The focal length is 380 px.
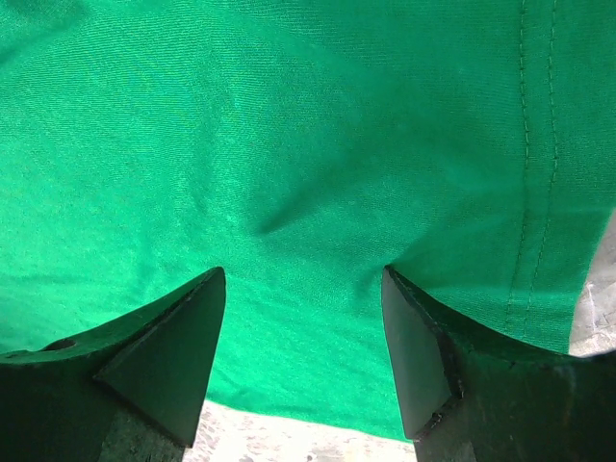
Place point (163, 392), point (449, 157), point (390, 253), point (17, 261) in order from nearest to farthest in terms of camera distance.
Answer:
point (163, 392)
point (449, 157)
point (390, 253)
point (17, 261)

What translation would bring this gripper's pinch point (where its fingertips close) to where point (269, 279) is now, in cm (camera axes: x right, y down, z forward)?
(-1.7, 0.5, 2.8)

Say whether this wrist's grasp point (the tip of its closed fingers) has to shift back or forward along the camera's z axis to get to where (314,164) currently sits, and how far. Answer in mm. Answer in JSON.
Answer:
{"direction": "back", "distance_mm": 22}

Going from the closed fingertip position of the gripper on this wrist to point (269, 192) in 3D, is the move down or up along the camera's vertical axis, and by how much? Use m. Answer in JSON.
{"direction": "up", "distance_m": 0.032}

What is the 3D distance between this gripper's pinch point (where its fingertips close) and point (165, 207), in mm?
70

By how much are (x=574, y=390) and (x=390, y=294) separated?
8.9cm

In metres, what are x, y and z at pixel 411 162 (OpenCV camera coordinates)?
(0.029, -0.020, 0.115)

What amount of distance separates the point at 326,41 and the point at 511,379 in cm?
8.9

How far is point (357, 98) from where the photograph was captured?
0.108 metres

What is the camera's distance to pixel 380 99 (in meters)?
0.106

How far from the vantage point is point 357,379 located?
206 mm

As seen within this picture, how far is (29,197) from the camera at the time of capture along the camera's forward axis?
0.201 metres

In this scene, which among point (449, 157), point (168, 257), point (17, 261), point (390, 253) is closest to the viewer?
point (449, 157)

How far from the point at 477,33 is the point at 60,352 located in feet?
0.361

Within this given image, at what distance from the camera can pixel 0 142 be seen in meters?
0.177

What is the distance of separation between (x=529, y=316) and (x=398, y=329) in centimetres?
5.8

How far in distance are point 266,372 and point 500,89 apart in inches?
8.02

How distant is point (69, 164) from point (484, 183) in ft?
0.568

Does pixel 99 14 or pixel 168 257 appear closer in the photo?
pixel 99 14

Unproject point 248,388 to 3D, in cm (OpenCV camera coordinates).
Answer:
(-4.7, 11.1, 26.2)

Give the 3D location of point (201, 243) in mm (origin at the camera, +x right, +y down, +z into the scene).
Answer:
(-53, 6, 176)

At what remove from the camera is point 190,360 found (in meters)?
0.108

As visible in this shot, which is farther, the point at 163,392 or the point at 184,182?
the point at 184,182

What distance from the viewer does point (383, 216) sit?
131mm

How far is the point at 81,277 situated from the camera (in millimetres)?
241

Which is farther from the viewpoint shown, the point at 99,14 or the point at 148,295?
the point at 148,295

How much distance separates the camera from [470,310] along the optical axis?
0.146m
